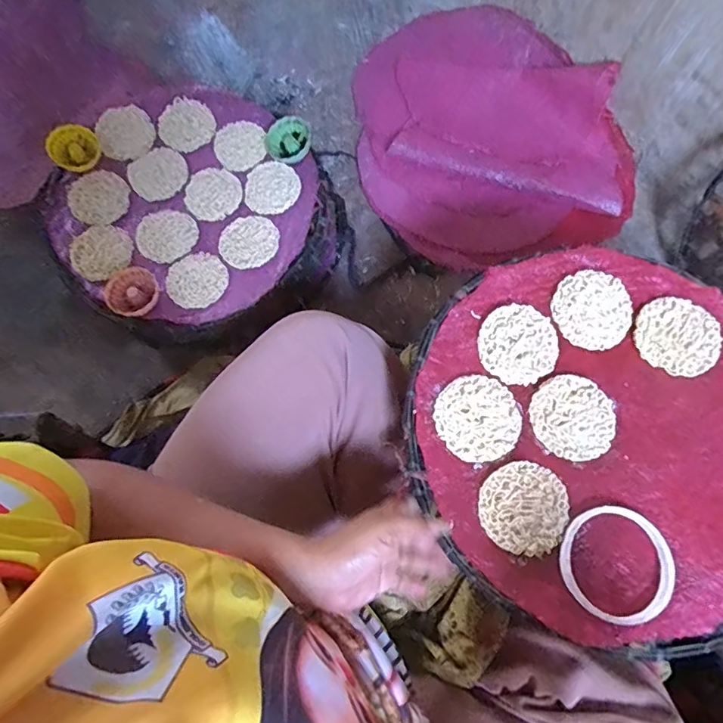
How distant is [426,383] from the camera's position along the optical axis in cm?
46.5

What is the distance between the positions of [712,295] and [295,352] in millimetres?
410

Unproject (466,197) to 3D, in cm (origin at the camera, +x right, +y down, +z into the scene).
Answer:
(15.9, -24.8, 76.5)

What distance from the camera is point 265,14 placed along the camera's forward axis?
92.3 centimetres

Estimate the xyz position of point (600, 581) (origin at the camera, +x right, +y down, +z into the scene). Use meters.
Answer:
(0.196, 0.181, 0.414)

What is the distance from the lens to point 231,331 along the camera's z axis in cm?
65.9

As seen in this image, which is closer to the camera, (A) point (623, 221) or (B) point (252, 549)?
(B) point (252, 549)

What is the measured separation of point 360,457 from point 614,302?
28.8 cm

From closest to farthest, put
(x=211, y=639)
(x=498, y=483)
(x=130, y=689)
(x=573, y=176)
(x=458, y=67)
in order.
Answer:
(x=130, y=689), (x=211, y=639), (x=498, y=483), (x=573, y=176), (x=458, y=67)

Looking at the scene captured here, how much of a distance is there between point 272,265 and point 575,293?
14.43 inches

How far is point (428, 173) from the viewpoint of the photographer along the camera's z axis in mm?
767

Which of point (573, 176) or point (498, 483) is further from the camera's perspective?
point (573, 176)

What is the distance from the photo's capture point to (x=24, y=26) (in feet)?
3.06

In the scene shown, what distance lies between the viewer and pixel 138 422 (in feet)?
2.12

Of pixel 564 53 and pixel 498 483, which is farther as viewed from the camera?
pixel 564 53

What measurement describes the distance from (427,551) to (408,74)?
78.5 centimetres

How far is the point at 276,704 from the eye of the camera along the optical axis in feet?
0.85

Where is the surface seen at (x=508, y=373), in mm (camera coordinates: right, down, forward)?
(137, 11, 471)

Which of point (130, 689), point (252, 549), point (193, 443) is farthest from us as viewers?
point (193, 443)

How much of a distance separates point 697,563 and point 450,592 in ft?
0.69

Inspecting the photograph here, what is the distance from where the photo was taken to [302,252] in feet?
2.13

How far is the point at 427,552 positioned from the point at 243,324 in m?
0.37

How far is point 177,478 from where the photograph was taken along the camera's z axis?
1.545ft
